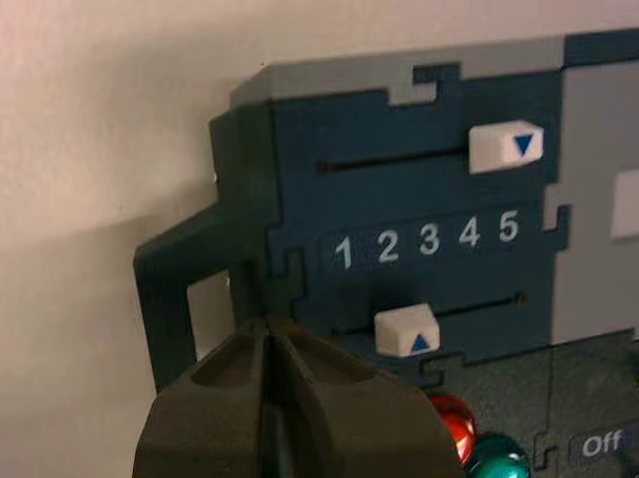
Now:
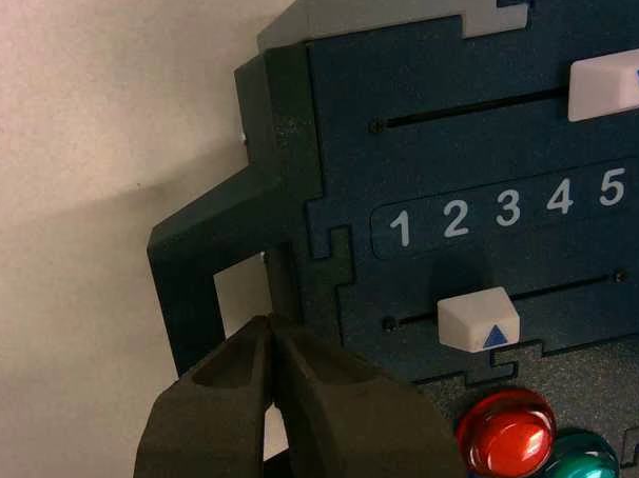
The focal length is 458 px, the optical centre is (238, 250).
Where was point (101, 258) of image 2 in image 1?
[81, 282]
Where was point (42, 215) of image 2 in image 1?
[29, 240]
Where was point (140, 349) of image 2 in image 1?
[112, 370]
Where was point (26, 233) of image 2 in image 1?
[12, 256]
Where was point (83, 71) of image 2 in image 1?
[77, 114]
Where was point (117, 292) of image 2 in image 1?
[94, 314]
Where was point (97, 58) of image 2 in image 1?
[90, 104]
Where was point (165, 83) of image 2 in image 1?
[148, 129]
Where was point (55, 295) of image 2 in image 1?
[34, 316]
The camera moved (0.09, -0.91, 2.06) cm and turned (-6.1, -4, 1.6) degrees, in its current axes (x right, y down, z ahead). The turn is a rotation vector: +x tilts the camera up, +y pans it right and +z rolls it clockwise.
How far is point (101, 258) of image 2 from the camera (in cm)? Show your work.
Same point in image 1: (81, 282)
Lens distortion: small
Corrected for the turn = (81, 282) rotated by (6.1, 4, -1.6) degrees = (117, 237)
Disparity in y = 237 - 258 = -21 px
Pixels from centre = 237 - 250 = -13 px
Depth = (focal length * move down - pixels from centre * move ahead) / disparity = (458 * (-0.91) - (-13) * 2.06) / (-21) = (-416.78 - (-26.78)) / (-21) = -390 / (-21) = 18.6 cm
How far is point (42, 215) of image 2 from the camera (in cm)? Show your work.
Same point in image 1: (29, 240)
Lens distortion: small
Corrected for the turn = (29, 240) rotated by (6.1, 4, -1.6) degrees = (64, 197)
Disparity in x = 64 - 42 = 22 px
Pixels from centre = 64 - 238 = -174 px
Depth = (focal length * move right - pixels from centre * move ahead) / disparity = (458 * 0.09 - (-174) * 2.06) / 22 = (41.22 - (-358.44)) / 22 = 399.66 / 22 = 18.2 cm
